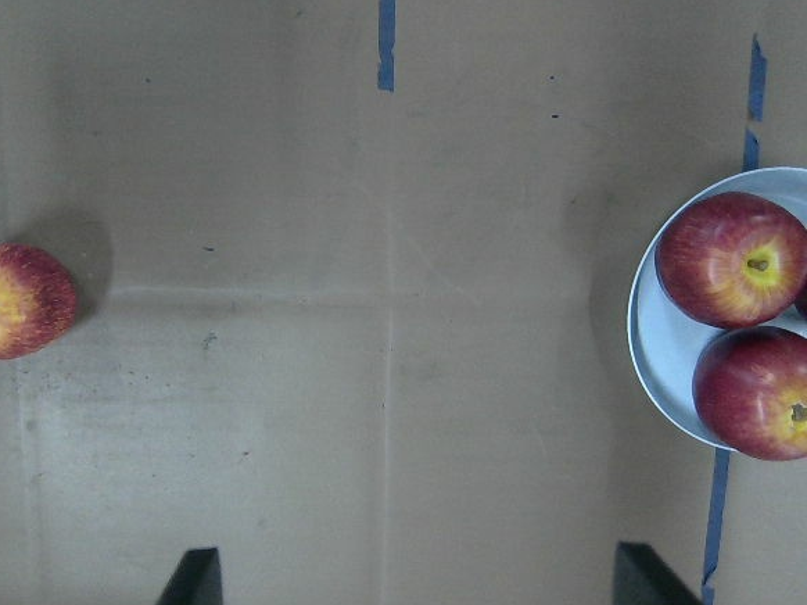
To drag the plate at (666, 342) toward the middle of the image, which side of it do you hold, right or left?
left
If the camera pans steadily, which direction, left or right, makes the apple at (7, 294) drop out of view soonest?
right
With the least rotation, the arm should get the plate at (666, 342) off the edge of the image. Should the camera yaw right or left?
left
